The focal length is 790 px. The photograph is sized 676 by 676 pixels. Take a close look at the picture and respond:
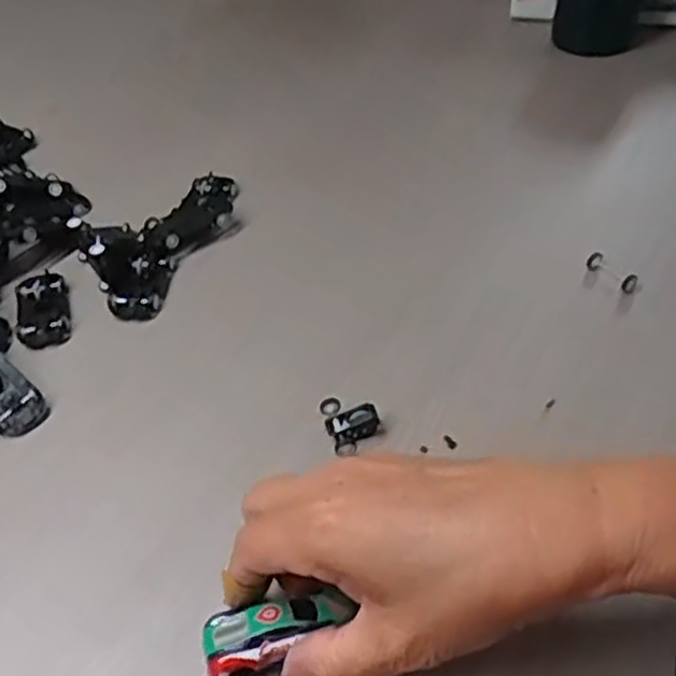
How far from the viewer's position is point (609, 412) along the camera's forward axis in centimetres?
48.2

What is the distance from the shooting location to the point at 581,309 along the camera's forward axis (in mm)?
464

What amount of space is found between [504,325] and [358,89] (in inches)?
20.47

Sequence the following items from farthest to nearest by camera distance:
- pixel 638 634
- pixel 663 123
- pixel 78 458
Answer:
pixel 663 123, pixel 78 458, pixel 638 634

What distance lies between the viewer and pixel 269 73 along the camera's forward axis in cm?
97.5

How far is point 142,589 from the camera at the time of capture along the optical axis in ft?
1.140

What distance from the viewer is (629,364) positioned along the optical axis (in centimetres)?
47.8

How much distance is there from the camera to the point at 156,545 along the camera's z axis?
0.359 m

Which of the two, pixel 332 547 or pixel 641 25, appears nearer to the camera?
pixel 332 547

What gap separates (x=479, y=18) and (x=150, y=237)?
0.479 metres

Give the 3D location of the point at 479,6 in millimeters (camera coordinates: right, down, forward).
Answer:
(146, -343, 826)

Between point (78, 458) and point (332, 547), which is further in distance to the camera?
point (78, 458)

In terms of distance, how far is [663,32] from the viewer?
2.417ft

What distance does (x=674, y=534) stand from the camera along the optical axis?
25.5 cm

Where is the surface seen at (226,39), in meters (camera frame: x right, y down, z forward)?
(-0.145, -0.387, 1.007)

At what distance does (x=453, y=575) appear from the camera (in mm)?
258

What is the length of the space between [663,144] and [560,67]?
118mm

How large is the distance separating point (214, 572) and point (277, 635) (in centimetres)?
5.0

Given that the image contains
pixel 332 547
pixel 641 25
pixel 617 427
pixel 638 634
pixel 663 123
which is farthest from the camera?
pixel 641 25

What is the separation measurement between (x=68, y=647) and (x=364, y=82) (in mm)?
733

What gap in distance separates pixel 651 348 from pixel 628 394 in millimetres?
31

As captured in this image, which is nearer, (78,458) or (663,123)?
(78,458)

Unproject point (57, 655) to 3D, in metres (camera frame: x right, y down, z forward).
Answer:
(-0.120, 0.135, 0.331)
